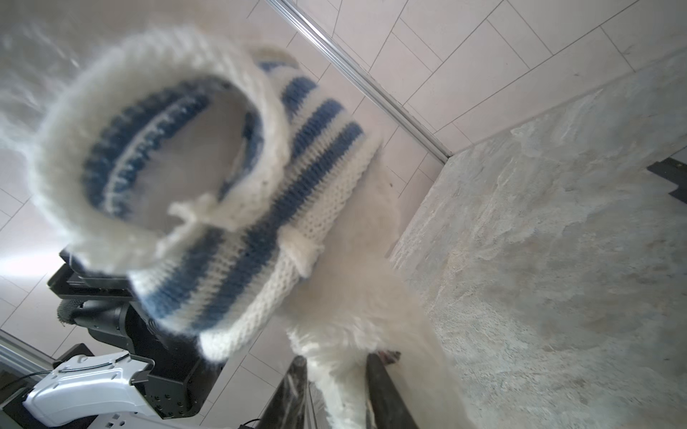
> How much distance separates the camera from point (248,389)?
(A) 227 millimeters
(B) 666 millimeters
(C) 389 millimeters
(B)
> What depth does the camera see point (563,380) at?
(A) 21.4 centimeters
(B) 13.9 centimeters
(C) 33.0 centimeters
(A)
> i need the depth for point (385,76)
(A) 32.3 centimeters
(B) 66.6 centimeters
(B)
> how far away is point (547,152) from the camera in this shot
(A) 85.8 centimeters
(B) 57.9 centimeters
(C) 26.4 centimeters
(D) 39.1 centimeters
(D)
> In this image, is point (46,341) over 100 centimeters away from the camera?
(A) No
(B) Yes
(A)
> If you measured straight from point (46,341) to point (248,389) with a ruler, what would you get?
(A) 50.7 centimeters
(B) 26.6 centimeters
(A)
